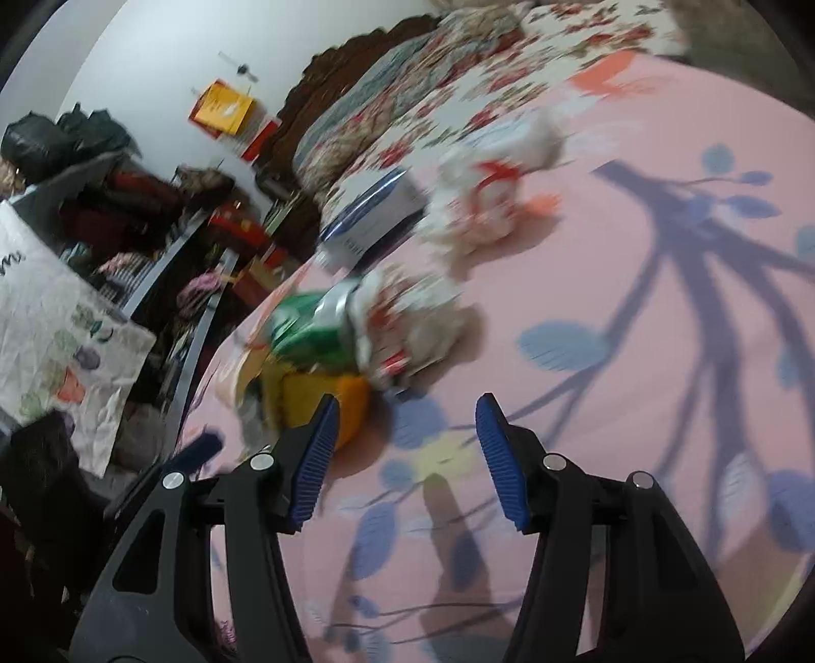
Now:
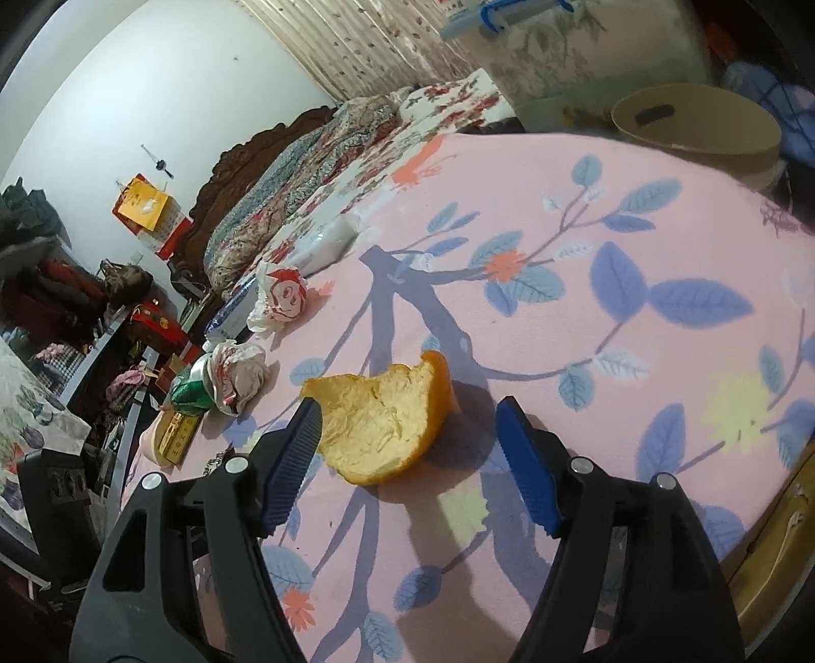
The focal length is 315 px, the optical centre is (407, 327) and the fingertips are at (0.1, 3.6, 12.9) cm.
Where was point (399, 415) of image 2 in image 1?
out of view
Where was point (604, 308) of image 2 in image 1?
out of view
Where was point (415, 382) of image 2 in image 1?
out of view
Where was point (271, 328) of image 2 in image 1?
[456, 250]
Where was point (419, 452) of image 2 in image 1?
out of view
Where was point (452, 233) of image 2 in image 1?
[750, 190]
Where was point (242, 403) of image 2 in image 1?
[414, 372]
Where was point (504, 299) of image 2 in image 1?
out of view
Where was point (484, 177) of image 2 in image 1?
[743, 127]
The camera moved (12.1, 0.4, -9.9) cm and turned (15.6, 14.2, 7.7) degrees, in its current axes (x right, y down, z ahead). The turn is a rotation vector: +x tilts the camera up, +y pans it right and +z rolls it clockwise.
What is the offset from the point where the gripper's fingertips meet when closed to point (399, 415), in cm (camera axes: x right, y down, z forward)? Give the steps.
In image 1: out of view, so can't triangulate
Depth ≈ 13.4 cm
Right of the camera ≈ -0.4 cm
Down from the camera ≈ 3.9 cm
From the fingertips = (right, down, depth) − fingertips = (-0.4, 3.9, 13.4) − (0.1, 3.6, 12.9) = (-0.5, 0.3, 0.5) cm
If I closed now, would that point be between the fingertips? yes
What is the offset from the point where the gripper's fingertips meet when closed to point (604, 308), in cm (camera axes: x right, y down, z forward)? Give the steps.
In image 1: out of view, so can't triangulate
Depth ≈ 12.4 cm
Right of the camera ≈ 9.1 cm
Down from the camera ≈ -0.9 cm
From the fingertips = (right, down, depth) − fingertips = (9.1, -0.9, 12.4) − (0.1, 3.6, 12.9) = (9.0, -4.5, -0.5) cm
If I closed now, would that point be between the fingertips? no
